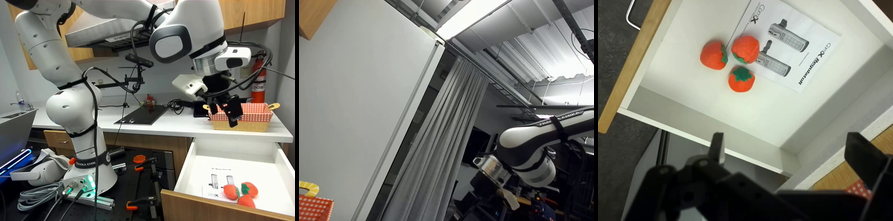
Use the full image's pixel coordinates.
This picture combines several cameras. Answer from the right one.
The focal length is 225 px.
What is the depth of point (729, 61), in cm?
47.1
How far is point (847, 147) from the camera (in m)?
0.158
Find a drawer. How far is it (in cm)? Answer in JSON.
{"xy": [764, 113], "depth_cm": 56.8}
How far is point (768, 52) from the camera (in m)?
0.472
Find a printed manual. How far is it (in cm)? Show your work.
Pixel: (813, 40)
Edges: (764, 77), (799, 12)
Size in pixels = sqrt((799 - 764)^2 + (77 - 12)^2) = 74 px
Real size: about 14.7 cm
Distance = focal length * real size / size in pixels = 225 * 14.7 / 74 = 44.7 cm
